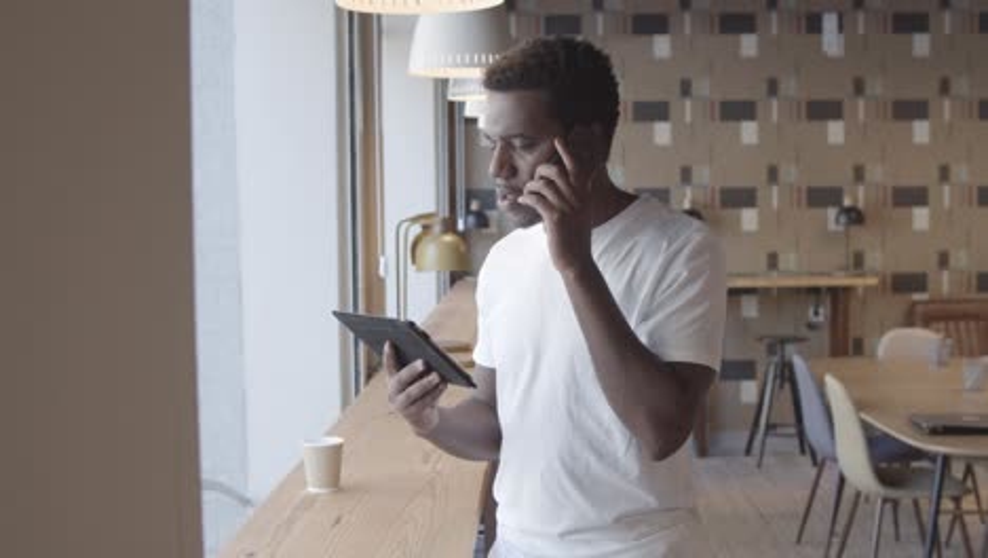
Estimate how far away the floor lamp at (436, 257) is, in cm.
485.5
